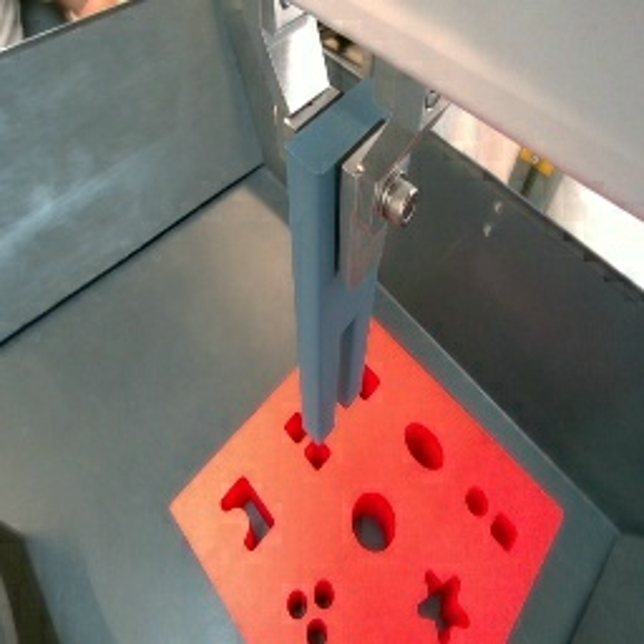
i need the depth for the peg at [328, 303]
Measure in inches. 6 inches
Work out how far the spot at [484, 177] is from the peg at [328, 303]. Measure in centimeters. 26 centimeters
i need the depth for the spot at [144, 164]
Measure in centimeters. 48 centimeters
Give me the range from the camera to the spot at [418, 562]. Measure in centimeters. 30 centimeters
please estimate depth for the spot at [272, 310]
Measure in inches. 18 inches
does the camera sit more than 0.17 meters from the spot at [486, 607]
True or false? true
